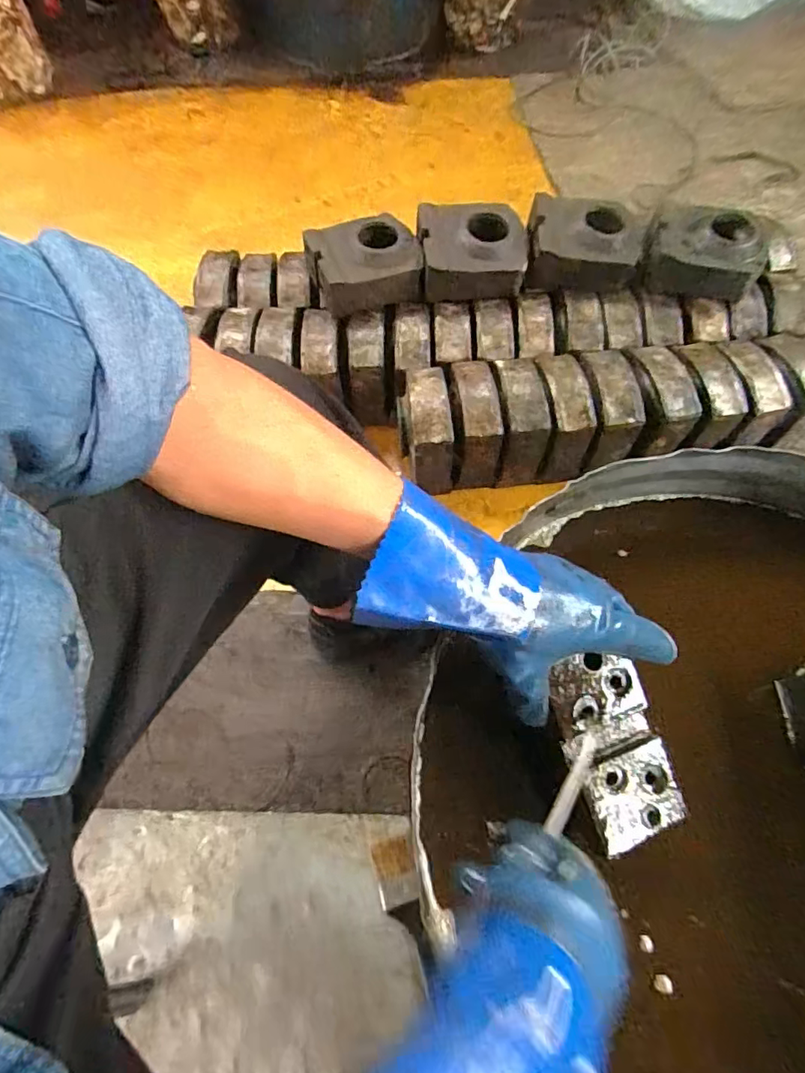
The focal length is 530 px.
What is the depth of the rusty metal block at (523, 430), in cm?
92.4
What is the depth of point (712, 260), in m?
0.877
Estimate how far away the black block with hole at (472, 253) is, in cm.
97.6
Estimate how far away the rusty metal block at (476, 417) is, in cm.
92.6
